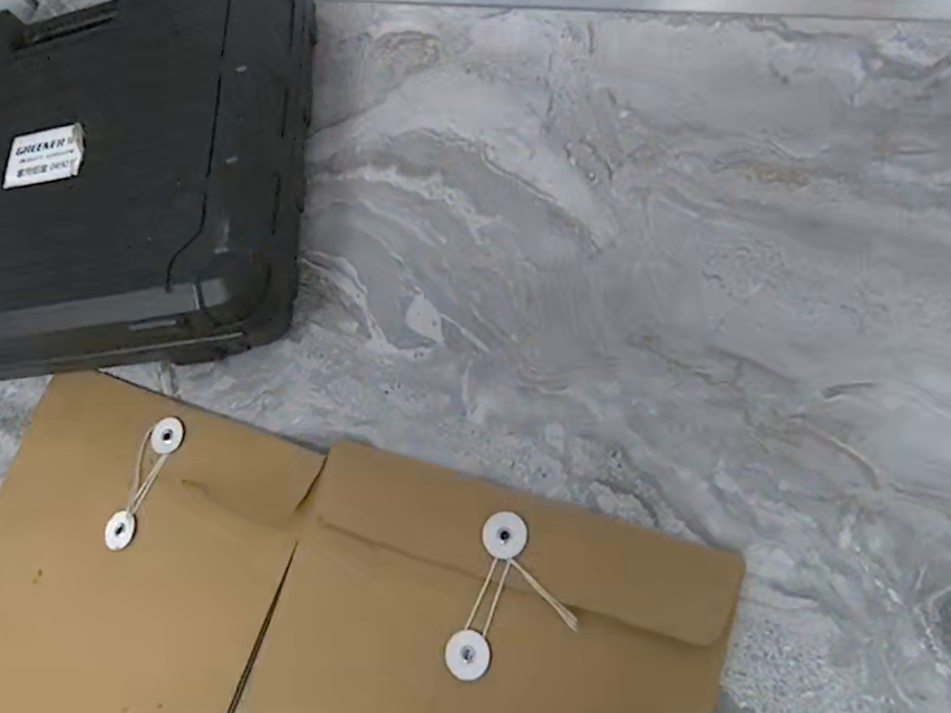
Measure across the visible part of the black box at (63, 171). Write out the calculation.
Physical size: about 26.1 cm
Edges: (46, 19), (85, 367)
Size in the image = sqrt((85 - 46)^2 + (367 - 19)^2) = 350 px
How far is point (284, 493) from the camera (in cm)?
53.8
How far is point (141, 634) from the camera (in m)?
0.539
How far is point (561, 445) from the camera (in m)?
0.491
